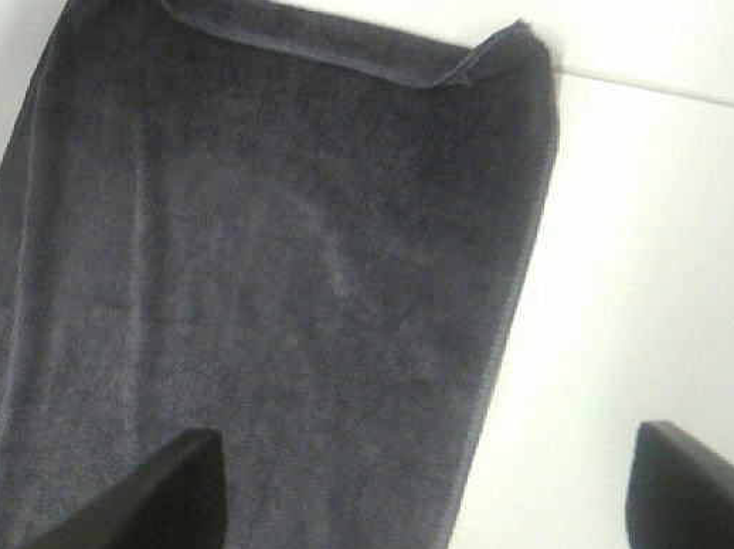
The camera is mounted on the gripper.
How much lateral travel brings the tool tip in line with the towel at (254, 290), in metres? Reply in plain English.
The left/right displacement of the towel at (254, 290) relative to the tool tip is 0.08 metres left.

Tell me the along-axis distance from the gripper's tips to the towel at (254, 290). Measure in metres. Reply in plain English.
Along the gripper's pointing direction, the towel at (254, 290) lies ahead of the fingertips by 0.25 metres.

